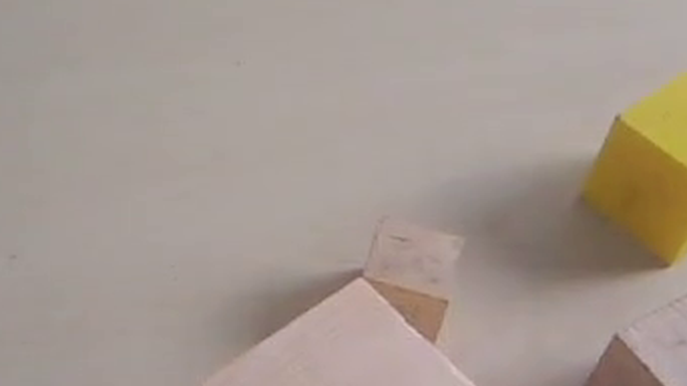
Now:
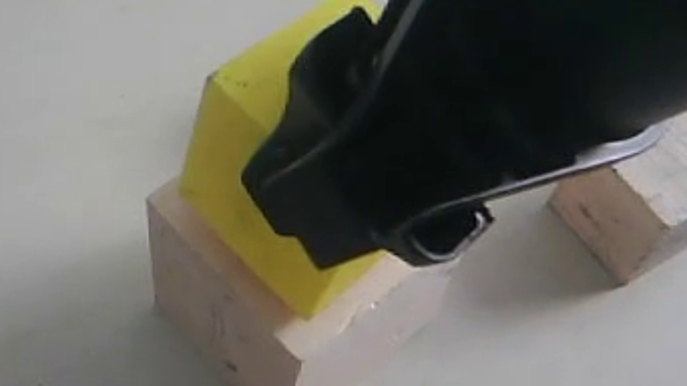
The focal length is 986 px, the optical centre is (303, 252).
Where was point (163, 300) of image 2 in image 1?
out of view
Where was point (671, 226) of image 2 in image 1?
out of view
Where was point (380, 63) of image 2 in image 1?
moved
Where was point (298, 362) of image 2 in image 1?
out of view
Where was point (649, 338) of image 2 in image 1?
out of view
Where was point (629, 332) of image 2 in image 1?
out of view
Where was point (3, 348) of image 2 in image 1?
out of view
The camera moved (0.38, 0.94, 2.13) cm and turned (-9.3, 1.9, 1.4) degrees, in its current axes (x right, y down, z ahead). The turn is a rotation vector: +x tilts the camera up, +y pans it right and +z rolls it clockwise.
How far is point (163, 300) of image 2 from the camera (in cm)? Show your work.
Match in image 1: out of view, so can't triangulate
Depth: about 38.0 cm
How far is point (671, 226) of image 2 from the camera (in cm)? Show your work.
Match in image 1: out of view, so can't triangulate
Depth: about 37.5 cm
